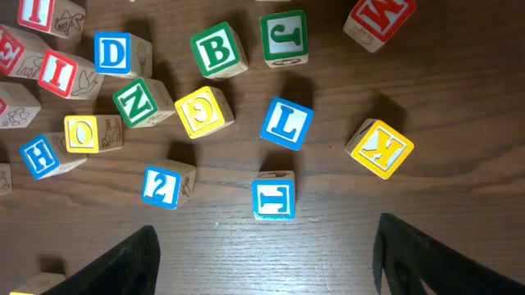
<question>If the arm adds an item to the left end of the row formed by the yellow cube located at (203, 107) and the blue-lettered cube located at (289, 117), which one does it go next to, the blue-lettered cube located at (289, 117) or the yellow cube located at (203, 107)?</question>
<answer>The yellow cube</answer>
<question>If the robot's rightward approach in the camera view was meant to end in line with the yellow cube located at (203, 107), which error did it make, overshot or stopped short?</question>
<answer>Overshot</answer>
